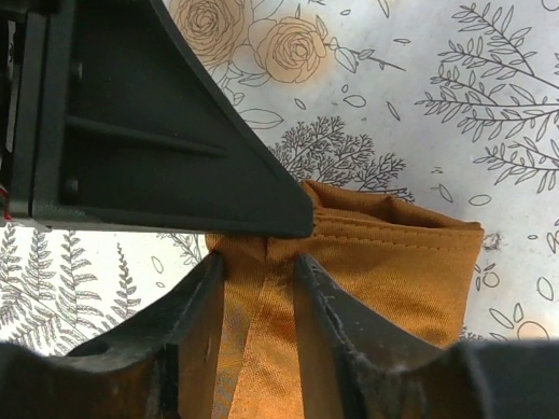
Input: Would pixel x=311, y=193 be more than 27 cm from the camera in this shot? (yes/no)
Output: no
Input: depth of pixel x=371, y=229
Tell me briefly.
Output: The camera depth at pixel x=371, y=229 is 15.2 cm.
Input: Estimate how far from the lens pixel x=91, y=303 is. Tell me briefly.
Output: Pixel x=91, y=303 appears at a camera distance of 22.0 cm.
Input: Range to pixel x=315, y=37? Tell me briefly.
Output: Pixel x=315, y=37 lies at roughly 18.6 cm from the camera.
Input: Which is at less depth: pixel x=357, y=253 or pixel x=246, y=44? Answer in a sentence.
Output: Between pixel x=246, y=44 and pixel x=357, y=253, the nearer to the camera turns out to be pixel x=357, y=253.
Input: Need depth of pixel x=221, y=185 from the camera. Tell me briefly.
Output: The range from the camera to pixel x=221, y=185 is 13.5 cm.
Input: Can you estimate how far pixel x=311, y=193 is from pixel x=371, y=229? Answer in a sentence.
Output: The segment joining pixel x=371, y=229 and pixel x=311, y=193 has a length of 2.7 cm.
